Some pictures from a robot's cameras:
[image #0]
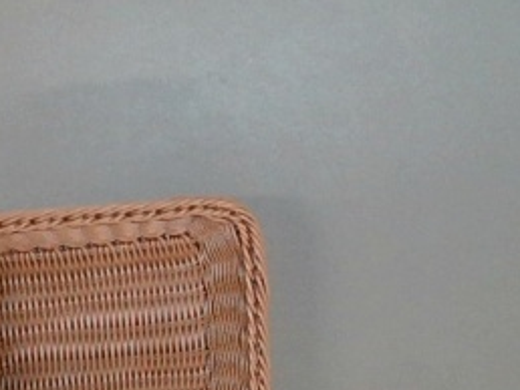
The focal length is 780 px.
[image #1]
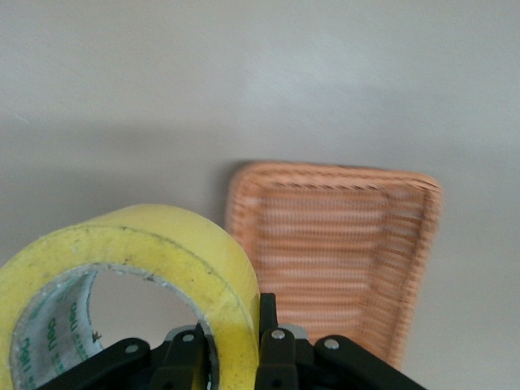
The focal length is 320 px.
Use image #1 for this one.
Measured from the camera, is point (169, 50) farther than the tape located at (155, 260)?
Yep.

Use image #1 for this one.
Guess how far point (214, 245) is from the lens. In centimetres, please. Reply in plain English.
Estimated at 12 centimetres.

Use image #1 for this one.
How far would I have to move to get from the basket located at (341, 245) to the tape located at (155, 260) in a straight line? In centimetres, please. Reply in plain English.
About 36 centimetres apart.

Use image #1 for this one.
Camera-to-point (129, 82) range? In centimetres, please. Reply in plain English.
Roughly 35 centimetres from the viewpoint.

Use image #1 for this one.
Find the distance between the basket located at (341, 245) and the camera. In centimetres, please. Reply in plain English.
Somewhere near 43 centimetres.

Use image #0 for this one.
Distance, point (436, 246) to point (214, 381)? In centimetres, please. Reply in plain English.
They're about 21 centimetres apart.

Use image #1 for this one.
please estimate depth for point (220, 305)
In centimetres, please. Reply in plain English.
Point (220, 305) sits about 11 centimetres away.

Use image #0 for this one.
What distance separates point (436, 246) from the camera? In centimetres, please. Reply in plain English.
It's about 66 centimetres away.

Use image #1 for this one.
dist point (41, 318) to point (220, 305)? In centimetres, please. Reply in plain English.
They're about 7 centimetres apart.

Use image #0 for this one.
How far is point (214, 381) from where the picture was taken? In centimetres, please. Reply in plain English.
Depth: 63 centimetres.

